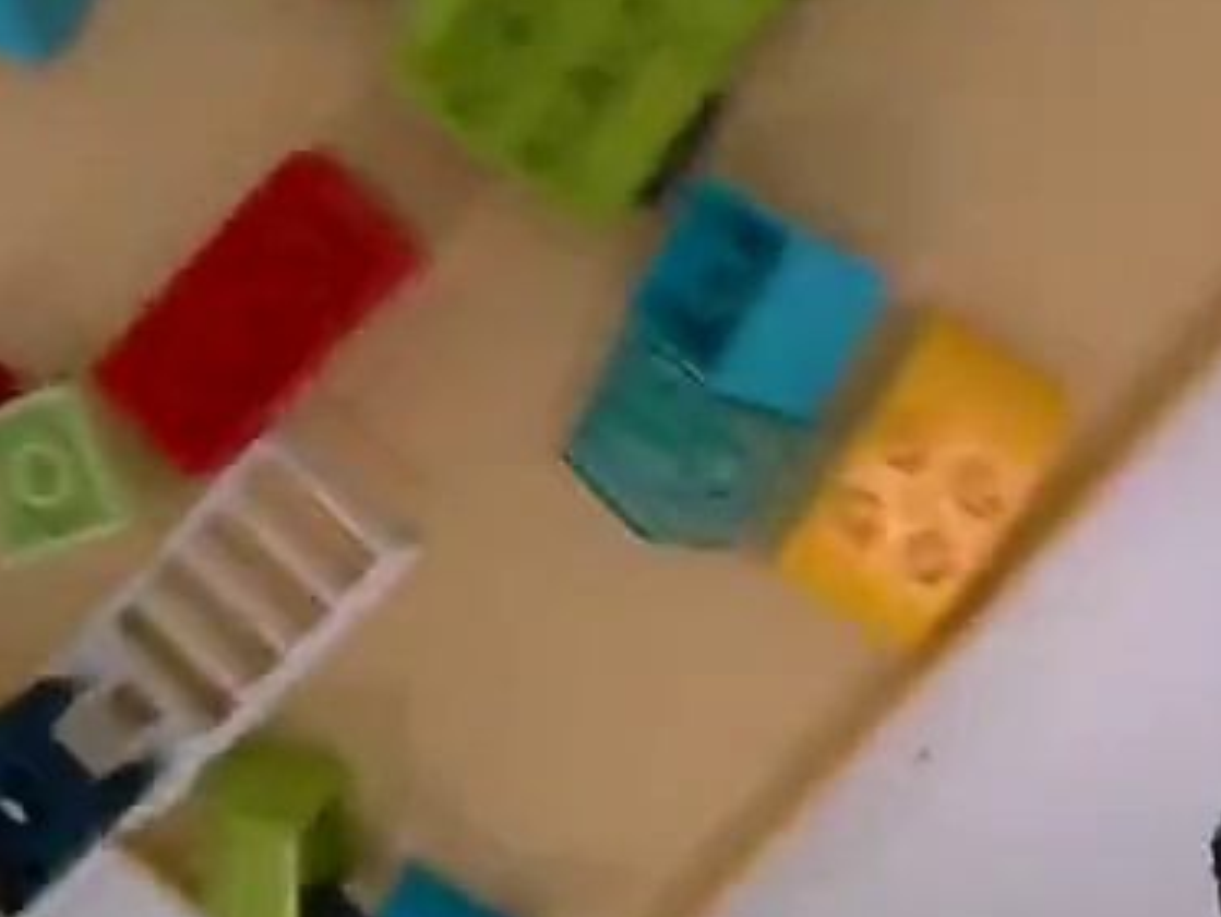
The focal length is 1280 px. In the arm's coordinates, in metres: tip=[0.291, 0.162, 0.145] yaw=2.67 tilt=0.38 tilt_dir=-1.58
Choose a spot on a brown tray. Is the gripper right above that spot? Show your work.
Brown tray: at (538, 689)
Going straight down, the gripper lands at: (746, 452)
Gap right in the picture ≈ -0.046 m
Gap up in the picture ≈ -0.059 m
Picture right, in the arm's axes = (cos(yaw), sin(yaw)) = (cos(2.67), sin(2.67)) = (-0.891, 0.454)
Picture up, in the arm's axes = (-sin(yaw), cos(yaw)) = (-0.454, -0.891)
Move = gap right * picture right + gap up * picture up = -0.046 * (-0.891, 0.454) + (-0.059) * (-0.454, -0.891) = (0.068, 0.032) m
New position = tip + move = (0.291, 0.162) + (0.068, 0.032) = (0.359, 0.194) m
Distance to move = sqrt(0.068^2 + 0.032^2) = 0.075 m
Lined up (within 0.02 m)? 0.075 >= 0.02, so no
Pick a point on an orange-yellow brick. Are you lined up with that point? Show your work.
Orange-yellow brick: at (924, 483)
Going straight down, the gripper lands at: (746, 452)
Gap right in the picture ≈ 0.034 m
Gap up in the picture ≈ -0.004 m
Picture right, in the arm's axes = (cos(yaw), sin(yaw)) = (cos(2.67), sin(2.67)) = (-0.891, 0.454)
Picture up, in the arm's axes = (-sin(yaw), cos(yaw)) = (-0.454, -0.891)
Move = gap right * picture right + gap up * picture up = 0.034 * (-0.891, 0.454) + (-0.004) * (-0.454, -0.891) = (-0.028, 0.019) m
New position = tip + move = (0.291, 0.162) + (-0.028, 0.019) = (0.263, 0.181) m
Distance to move = sqrt((-0.028)^2 + 0.019^2) = 0.034 m
Lined up (within 0.02 m)? 0.034 >= 0.02, so no
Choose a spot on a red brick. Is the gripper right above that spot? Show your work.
Red brick: at (253, 309)
Going straight down, the gripper lands at: (746, 452)
Gap right in the picture ≈ -0.099 m
Gap up in the picture ≈ 0.028 m
Picture right, in the arm's axes = (cos(yaw), sin(yaw)) = (cos(2.67), sin(2.67)) = (-0.891, 0.454)
Picture up, in the arm's axes = (-sin(yaw), cos(yaw)) = (-0.454, -0.891)
Move = gap right * picture right + gap up * picture up = -0.099 * (-0.891, 0.454) + 0.028 * (-0.454, -0.891) = (0.075, -0.070) m
New position = tip + move = (0.291, 0.162) + (0.075, -0.070) = (0.366, 0.092) m
Distance to move = sqrt(0.075^2 + (-0.070)^2) = 0.103 m
Lined up (within 0.02 m)? 0.103 >= 0.02, so no
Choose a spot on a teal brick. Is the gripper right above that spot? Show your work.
Teal brick: at (731, 342)
Going straight down, the gripper lands at: (746, 452)
Gap right in the picture ≈ -0.001 m
Gap up in the picture ≈ 0.024 m
Picture right, in the arm's axes = (cos(yaw), sin(yaw)) = (cos(2.67), sin(2.67)) = (-0.891, 0.454)
Picture up, in the arm's axes = (-sin(yaw), cos(yaw)) = (-0.454, -0.891)
Move = gap right * picture right + gap up * picture up = -0.001 * (-0.891, 0.454) + 0.024 * (-0.454, -0.891) = (-0.010, -0.022) m
New position = tip + move = (0.291, 0.162) + (-0.010, -0.022) = (0.281, 0.140) m
Distance to move = sqrt((-0.010)^2 + (-0.022)^2) = 0.024 m
Lined up (within 0.02 m)? 0.024 >= 0.02, so no
